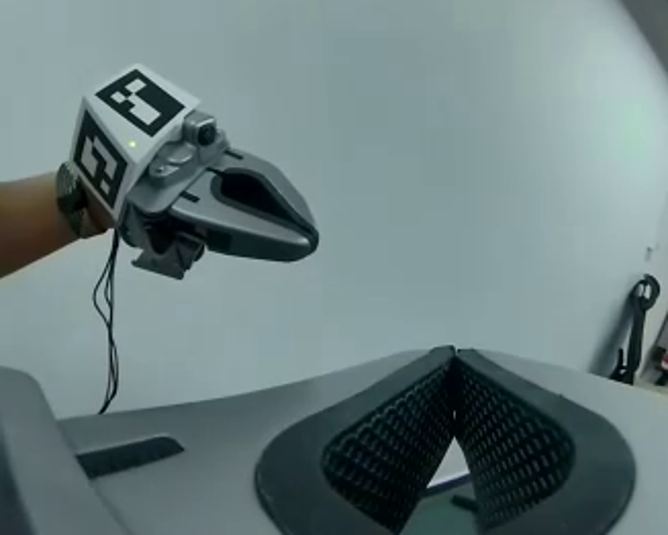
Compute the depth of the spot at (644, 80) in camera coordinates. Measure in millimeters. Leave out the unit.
643
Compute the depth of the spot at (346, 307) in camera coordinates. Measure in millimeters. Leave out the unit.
750
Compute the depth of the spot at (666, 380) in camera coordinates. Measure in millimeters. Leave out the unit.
1113
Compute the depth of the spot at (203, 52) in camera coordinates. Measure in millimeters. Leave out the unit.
478
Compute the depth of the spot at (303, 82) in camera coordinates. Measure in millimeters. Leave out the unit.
527
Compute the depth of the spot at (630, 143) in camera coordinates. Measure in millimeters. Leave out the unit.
757
